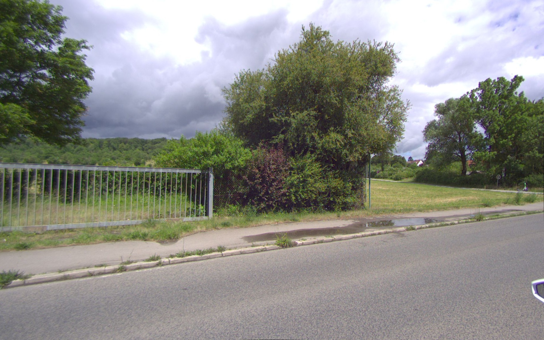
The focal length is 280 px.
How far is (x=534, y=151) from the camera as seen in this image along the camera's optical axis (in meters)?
35.4

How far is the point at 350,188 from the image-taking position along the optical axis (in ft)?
40.8

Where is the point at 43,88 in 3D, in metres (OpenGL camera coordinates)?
(-13.28, 4.60, -16.05)

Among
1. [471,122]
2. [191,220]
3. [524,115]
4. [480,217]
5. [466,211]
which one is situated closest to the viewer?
[191,220]

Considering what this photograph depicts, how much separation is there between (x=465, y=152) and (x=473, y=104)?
284 inches

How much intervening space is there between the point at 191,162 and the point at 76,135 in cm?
1074

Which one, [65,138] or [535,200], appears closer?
[65,138]

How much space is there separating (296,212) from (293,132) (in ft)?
9.59

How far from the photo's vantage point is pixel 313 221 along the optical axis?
9247 mm

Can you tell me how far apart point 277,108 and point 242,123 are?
2.16 meters

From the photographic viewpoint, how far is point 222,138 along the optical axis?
10.2 m

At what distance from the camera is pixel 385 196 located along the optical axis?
77.8ft

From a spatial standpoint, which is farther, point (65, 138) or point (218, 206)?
point (65, 138)

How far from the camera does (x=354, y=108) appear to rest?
11512mm

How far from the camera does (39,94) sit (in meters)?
14.1

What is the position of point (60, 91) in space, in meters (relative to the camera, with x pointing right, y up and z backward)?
(-11.18, 4.08, -14.61)

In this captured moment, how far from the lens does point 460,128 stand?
45.1m

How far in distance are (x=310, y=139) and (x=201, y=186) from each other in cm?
465

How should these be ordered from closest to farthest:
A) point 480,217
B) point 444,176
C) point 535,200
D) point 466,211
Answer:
point 480,217, point 466,211, point 535,200, point 444,176

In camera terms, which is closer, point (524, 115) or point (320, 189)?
point (320, 189)

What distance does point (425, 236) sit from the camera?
736 centimetres

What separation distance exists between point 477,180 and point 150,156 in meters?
47.1

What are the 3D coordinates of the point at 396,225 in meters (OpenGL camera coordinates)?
(3.79, -1.60, -8.63)
